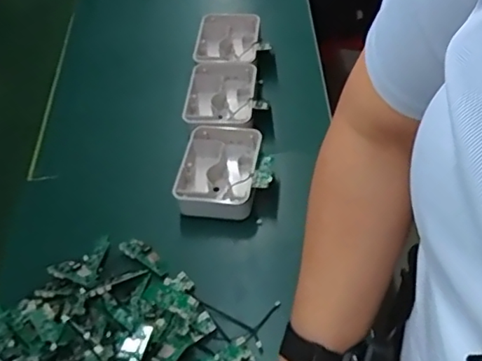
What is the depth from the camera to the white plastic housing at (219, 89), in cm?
82.5
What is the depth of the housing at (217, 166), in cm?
73.6
